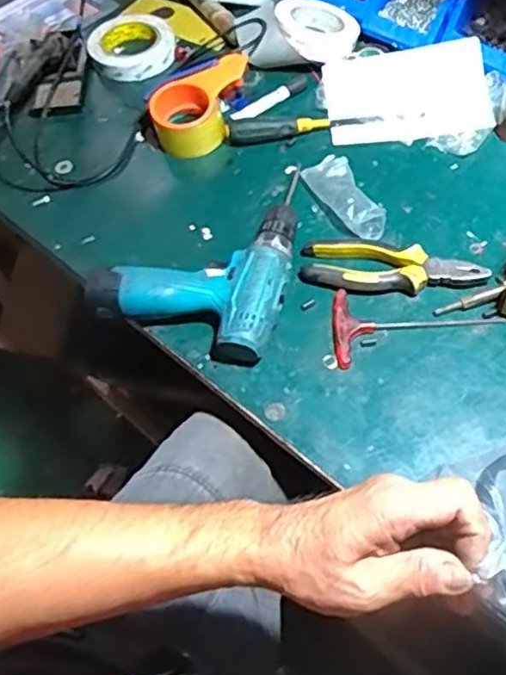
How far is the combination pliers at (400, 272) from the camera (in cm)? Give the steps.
Edges: (303, 266), (490, 278)
Actual size across the line of sight ~ 20.6 cm
Size in the image = sqrt((490 - 303)**2 + (278 - 266)**2) = 187 px
Focal length ~ 660 px
Distance from the camera = focal length * actual size / size in the image = 660 * 20.6 / 187 = 72.7 cm
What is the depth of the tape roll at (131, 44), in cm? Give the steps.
Edges: (86, 47), (176, 47)
Actual size across the line of sight ~ 13.1 cm
Size in the image = 176 - 86 = 90 px
Distance from the camera = focal length * actual size / size in the image = 660 * 13.1 / 90 = 96.1 cm
